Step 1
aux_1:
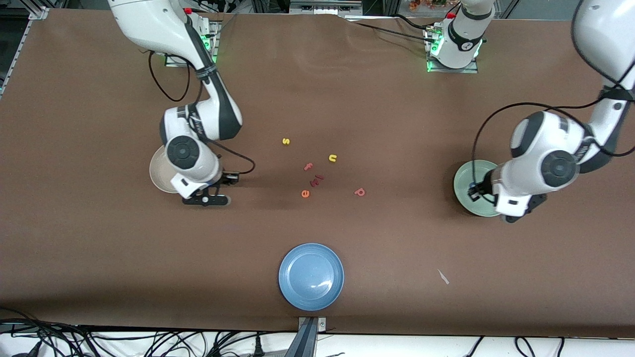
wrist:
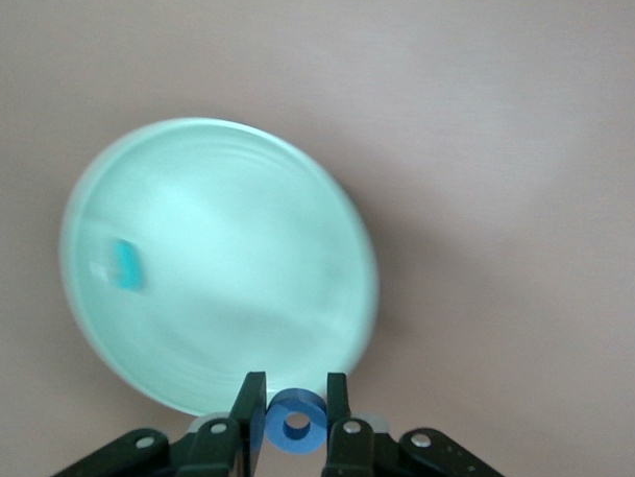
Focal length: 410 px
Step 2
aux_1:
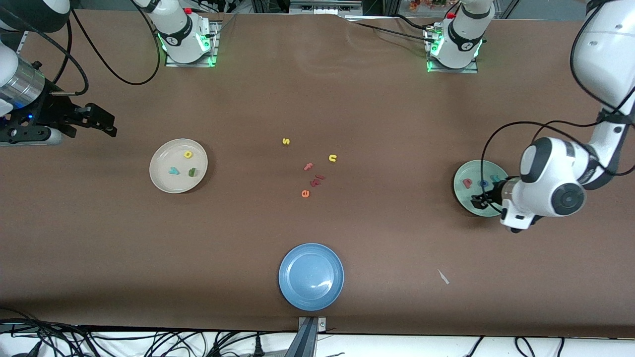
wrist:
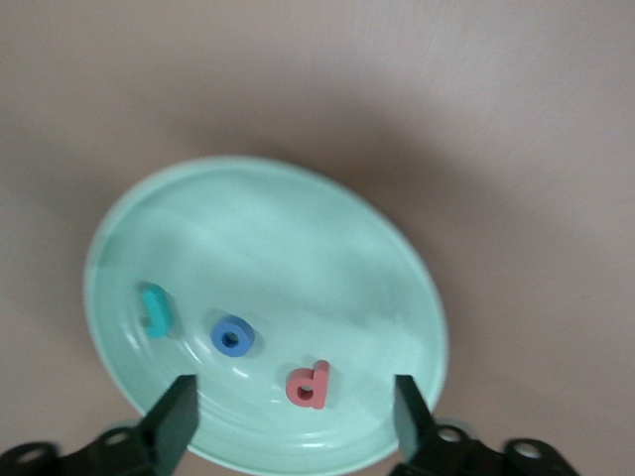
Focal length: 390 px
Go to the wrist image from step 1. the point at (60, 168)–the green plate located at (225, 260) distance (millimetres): 131
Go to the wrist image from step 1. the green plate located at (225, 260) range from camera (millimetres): 273
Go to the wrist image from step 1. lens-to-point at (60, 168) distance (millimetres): 277
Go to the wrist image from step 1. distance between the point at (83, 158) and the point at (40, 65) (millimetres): 63
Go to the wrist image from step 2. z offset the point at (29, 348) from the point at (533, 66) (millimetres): 116
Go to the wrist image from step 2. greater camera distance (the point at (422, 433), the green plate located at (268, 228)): green plate located at (268, 228)
